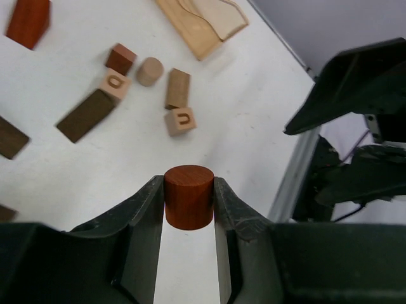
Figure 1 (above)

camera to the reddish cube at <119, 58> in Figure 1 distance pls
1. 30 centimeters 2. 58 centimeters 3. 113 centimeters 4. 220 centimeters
1.
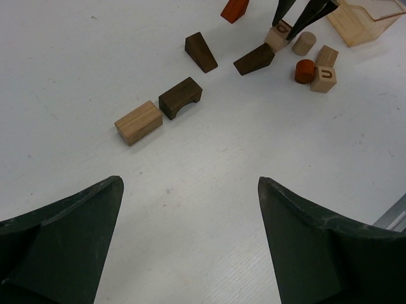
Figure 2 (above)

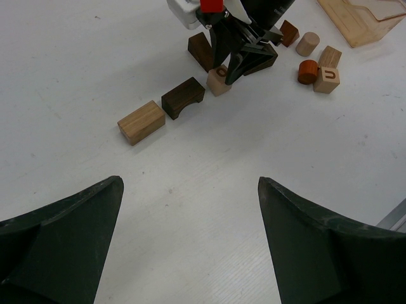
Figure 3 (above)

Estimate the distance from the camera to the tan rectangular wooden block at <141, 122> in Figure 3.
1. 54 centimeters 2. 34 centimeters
2.
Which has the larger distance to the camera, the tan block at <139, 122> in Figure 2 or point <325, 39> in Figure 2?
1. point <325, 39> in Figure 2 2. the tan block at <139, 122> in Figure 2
1.
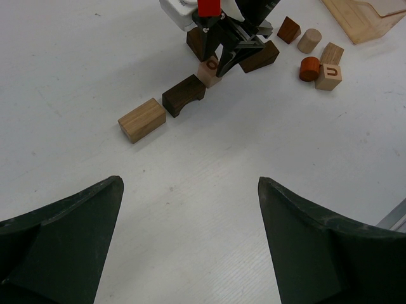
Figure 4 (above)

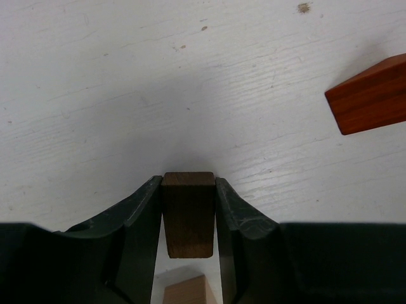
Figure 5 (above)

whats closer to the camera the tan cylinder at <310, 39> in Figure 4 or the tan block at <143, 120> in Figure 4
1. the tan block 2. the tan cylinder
1.
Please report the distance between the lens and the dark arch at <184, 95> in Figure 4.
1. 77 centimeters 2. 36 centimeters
2.
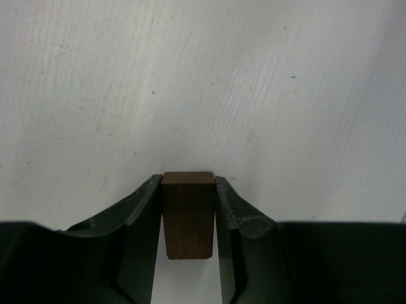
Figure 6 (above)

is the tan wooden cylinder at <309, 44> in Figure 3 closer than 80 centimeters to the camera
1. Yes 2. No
1.
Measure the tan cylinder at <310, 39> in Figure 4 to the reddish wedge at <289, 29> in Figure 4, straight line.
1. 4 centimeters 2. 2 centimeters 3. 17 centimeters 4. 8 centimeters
1.
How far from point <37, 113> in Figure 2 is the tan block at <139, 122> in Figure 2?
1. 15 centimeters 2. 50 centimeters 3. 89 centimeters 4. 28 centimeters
1.
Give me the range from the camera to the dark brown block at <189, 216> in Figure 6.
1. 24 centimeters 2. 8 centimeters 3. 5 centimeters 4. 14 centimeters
4.
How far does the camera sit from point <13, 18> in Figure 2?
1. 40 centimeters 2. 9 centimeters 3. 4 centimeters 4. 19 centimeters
1.
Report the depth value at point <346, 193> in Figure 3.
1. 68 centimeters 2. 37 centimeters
2.
